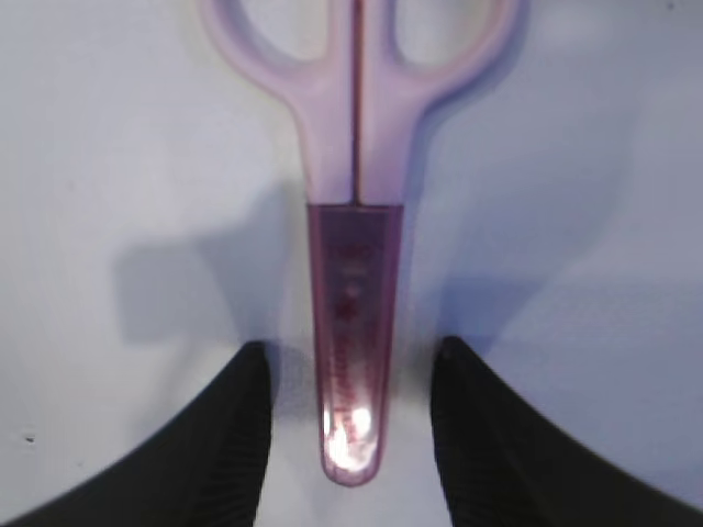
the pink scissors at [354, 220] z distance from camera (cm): 10.2
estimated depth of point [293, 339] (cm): 11.8
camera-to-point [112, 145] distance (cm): 10.4
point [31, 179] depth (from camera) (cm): 10.8
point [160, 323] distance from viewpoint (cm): 11.8
